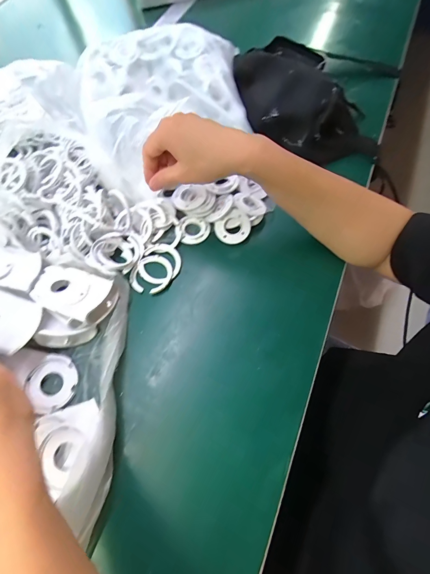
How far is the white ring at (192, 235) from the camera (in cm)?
39.2
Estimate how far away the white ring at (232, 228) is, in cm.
38.5
